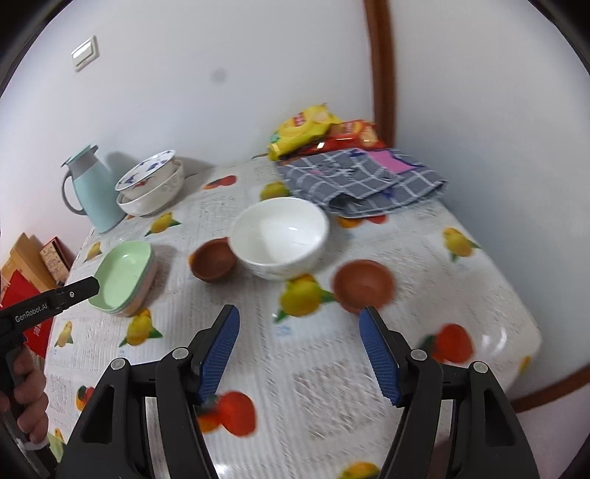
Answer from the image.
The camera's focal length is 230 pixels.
Along the camera's viewing axis, the brown bowl near <364, 283> is 25.9 centimetres out.
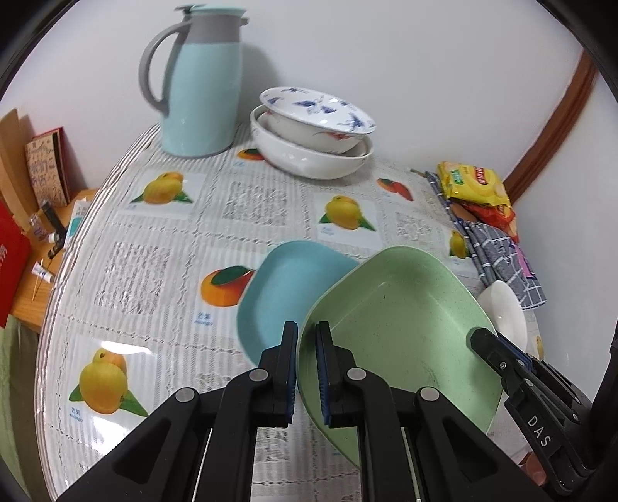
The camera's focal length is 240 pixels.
Along the camera's viewing axis, the point at <160, 381> is 15.6 centimetres out.
